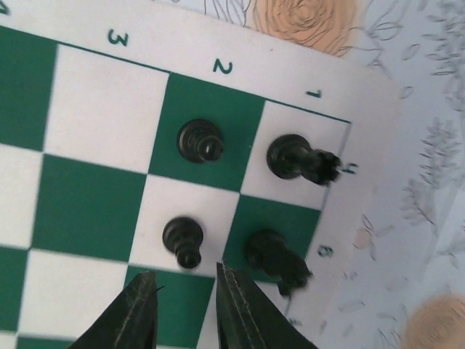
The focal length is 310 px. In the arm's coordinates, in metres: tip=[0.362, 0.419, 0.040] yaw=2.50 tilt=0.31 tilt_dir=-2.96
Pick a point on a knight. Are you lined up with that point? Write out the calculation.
Knight: pixel (274, 259)
Going straight down, the gripper lands at: (183, 261)
Offset right in the image ≈ 0.032 m
Offset up in the image ≈ 0.000 m
Image right, in the arm's axes = (cos(yaw), sin(yaw)) = (cos(2.50), sin(2.50)) = (-0.801, 0.598)
Image up, in the arm's axes = (-sin(yaw), cos(yaw)) = (-0.598, -0.801)
Move = offset right × image right + offset up × image up = 0.032 × (-0.801, 0.598) + 0.000 × (-0.598, -0.801) = (-0.026, 0.019) m
Goal = tip + move = (0.362, 0.419) + (-0.026, 0.019) = (0.336, 0.438) m
Distance to move = √((-0.026)² + 0.019²) = 0.032 m
Lined up (within 0.02 m)? 0.032 ≥ 0.02, so no
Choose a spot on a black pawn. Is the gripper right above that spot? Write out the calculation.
Black pawn: pixel (183, 240)
Going straight down, the gripper lands at: (183, 261)
Offset right in the image ≈ 0.001 m
Offset up in the image ≈ 0.006 m
Image right, in the arm's axes = (cos(yaw), sin(yaw)) = (cos(2.50), sin(2.50)) = (-0.801, 0.598)
Image up, in the arm's axes = (-sin(yaw), cos(yaw)) = (-0.598, -0.801)
Move = offset right × image right + offset up × image up = 0.001 × (-0.801, 0.598) + 0.006 × (-0.598, -0.801) = (-0.004, -0.004) m
Goal = tip + move = (0.362, 0.419) + (-0.004, -0.004) = (0.358, 0.415) m
Distance to move = √((-0.004)² + (-0.004)²) = 0.006 m
Lined up (within 0.02 m)? 0.006 < 0.02, so yes
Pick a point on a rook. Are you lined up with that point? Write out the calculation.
Rook: pixel (300, 158)
Going straight down, the gripper lands at: (183, 261)
Offset right in the image ≈ 0.041 m
Offset up in the image ≈ 0.036 m
Image right, in the arm's axes = (cos(yaw), sin(yaw)) = (cos(2.50), sin(2.50)) = (-0.801, 0.598)
Image up, in the arm's axes = (-sin(yaw), cos(yaw)) = (-0.598, -0.801)
Move = offset right × image right + offset up × image up = 0.041 × (-0.801, 0.598) + 0.036 × (-0.598, -0.801) = (-0.054, -0.004) m
Goal = tip + move = (0.362, 0.419) + (-0.054, -0.004) = (0.308, 0.415) m
Distance to move = √((-0.054)² + (-0.004)²) = 0.054 m
Lined up (within 0.02 m)? 0.054 ≥ 0.02, so no
